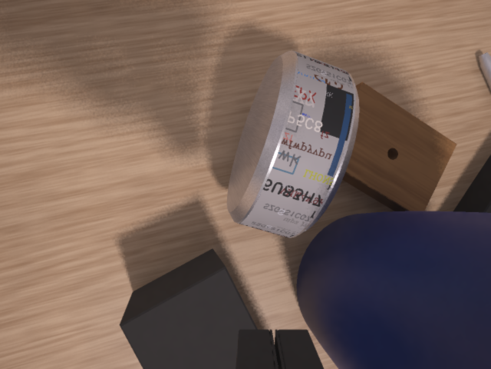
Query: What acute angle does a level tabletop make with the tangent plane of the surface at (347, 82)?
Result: approximately 40°
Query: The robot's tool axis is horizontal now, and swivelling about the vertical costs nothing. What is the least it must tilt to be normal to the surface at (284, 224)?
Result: approximately 30°
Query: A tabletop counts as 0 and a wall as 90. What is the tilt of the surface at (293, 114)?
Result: approximately 5°
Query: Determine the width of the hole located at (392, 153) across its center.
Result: approximately 7 mm
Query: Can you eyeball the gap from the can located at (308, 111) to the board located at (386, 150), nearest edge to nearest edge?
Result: approximately 11 mm
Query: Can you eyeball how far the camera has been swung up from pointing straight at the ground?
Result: approximately 11°
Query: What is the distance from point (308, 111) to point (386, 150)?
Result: approximately 99 mm
